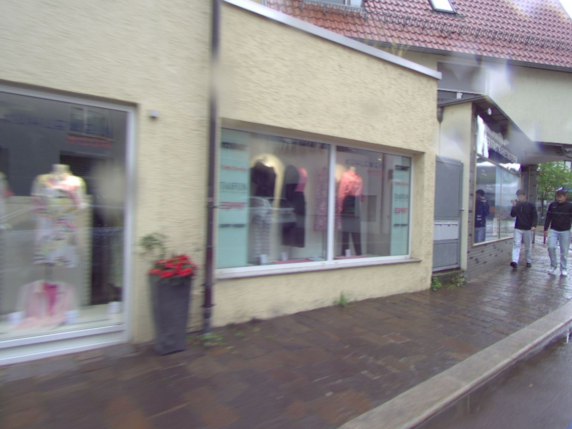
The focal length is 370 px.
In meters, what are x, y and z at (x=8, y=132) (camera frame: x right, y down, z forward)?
(-4.35, -1.24, 6.09)

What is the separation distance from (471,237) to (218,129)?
5.43 metres

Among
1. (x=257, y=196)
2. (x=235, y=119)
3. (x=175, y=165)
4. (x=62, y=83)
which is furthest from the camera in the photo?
(x=257, y=196)

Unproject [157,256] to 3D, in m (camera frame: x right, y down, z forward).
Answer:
(-1.34, 0.43, 4.00)

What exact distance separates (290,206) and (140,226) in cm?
234

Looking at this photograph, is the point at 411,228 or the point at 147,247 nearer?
the point at 147,247

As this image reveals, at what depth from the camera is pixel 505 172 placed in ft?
31.2

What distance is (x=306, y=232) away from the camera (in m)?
6.08

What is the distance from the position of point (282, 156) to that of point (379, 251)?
104 inches

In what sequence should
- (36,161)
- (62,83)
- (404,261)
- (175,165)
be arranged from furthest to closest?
(36,161)
(404,261)
(175,165)
(62,83)

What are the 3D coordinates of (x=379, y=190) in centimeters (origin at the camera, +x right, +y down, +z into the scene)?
(177, -43, 698)

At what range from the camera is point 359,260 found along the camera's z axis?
573 centimetres

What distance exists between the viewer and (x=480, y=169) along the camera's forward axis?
24.7 ft

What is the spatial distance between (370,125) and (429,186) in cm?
165

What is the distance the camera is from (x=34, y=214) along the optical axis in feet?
12.9

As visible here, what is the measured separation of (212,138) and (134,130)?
76 centimetres

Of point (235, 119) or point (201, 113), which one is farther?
point (235, 119)

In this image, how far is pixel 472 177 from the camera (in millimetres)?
7157

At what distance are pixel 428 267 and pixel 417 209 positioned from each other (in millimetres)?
986

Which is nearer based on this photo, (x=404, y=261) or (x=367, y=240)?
(x=404, y=261)

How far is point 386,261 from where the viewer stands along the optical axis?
5.74 metres

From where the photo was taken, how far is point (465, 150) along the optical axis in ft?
23.8

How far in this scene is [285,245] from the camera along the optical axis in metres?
5.84
